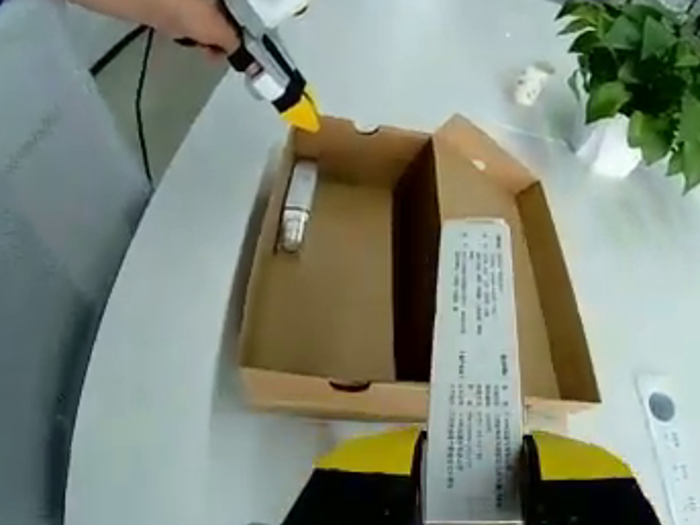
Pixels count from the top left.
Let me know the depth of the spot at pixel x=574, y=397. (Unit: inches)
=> Around 14.1 in
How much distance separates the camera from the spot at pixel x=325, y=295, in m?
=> Around 0.421 m
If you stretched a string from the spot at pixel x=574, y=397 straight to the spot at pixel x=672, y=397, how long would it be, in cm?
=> Around 17.4 cm
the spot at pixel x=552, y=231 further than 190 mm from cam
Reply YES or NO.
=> YES
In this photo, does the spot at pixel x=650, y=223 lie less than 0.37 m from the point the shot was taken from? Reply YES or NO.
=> NO
